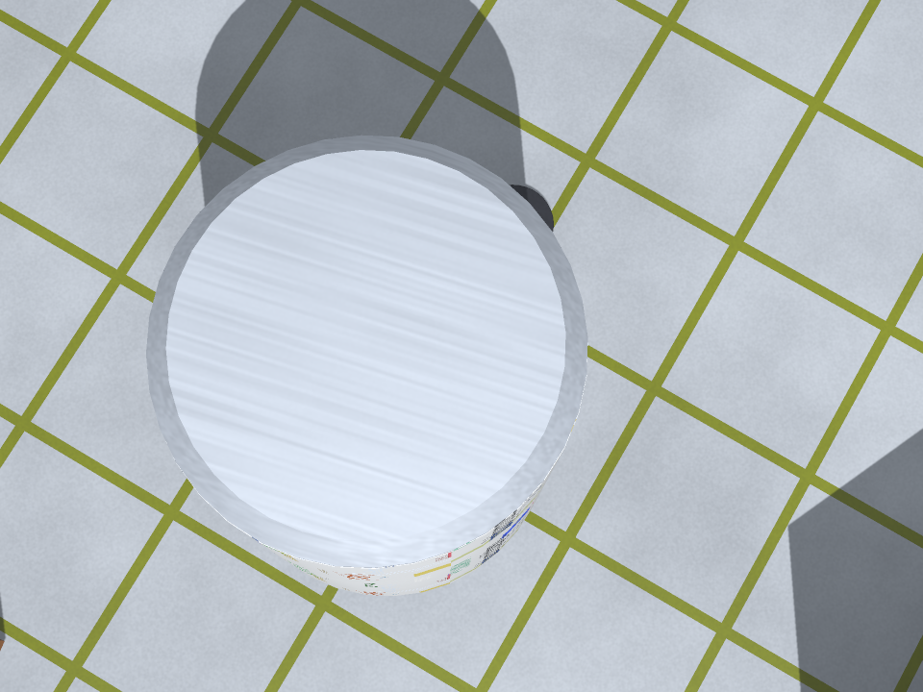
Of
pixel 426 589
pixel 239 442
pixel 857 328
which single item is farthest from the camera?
pixel 857 328

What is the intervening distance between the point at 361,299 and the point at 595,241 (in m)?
0.127

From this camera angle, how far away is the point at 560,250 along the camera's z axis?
0.875 ft

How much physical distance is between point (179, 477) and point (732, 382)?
13.1 cm

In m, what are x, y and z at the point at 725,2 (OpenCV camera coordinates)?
(0.065, -0.085, 0.390)

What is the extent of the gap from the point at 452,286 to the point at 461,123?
12.9 cm

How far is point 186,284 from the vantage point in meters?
0.261

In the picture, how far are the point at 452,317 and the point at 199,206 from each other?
136 mm

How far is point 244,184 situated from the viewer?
0.267 meters

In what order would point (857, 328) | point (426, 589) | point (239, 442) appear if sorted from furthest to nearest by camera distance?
point (857, 328), point (426, 589), point (239, 442)

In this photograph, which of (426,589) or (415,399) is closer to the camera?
(415,399)

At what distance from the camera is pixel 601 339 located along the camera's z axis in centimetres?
37.3

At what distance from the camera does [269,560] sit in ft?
1.186

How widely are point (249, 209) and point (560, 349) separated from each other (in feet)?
0.187

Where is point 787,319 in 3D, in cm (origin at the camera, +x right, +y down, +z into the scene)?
(7.8, -0.6, 37.4)

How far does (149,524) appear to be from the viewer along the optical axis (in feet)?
1.191

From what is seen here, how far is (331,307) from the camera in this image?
0.856 ft

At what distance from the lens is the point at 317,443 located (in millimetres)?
256

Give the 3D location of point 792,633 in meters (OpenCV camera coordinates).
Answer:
(0.076, 0.066, 0.359)

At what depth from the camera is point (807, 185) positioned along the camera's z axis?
1.250 feet

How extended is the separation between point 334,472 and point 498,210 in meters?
0.052

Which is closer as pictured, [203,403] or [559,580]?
[203,403]
